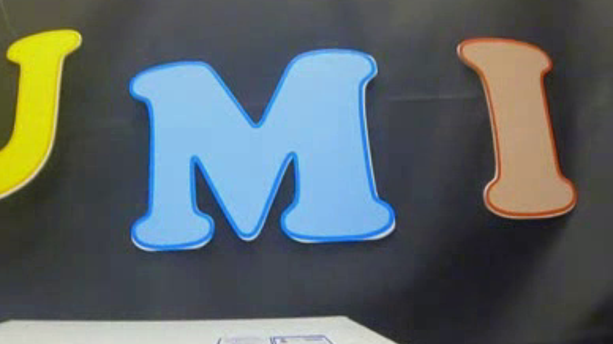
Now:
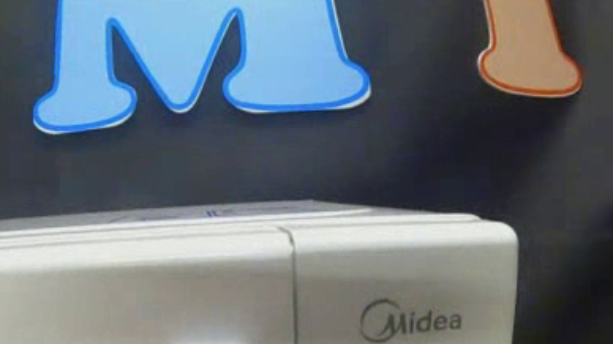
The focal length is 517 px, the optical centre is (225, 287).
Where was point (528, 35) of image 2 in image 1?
[530, 162]
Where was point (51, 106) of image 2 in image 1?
[146, 228]
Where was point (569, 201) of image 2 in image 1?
[556, 305]
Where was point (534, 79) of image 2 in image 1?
[532, 203]
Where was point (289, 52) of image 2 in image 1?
[333, 192]
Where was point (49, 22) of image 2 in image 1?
[143, 153]
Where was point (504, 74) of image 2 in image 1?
[505, 202]
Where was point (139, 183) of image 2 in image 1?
[215, 292]
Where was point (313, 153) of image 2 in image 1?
[348, 272]
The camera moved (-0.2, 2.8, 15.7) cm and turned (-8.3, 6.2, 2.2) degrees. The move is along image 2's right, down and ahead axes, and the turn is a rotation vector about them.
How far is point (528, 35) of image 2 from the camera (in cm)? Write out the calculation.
Match in image 1: (530, 162)
Lens distortion: too large to triangulate
Depth ≈ 43.0 cm
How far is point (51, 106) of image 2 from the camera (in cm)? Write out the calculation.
Match in image 1: (146, 228)
Lens distortion: too large to triangulate
Depth ≈ 46.7 cm
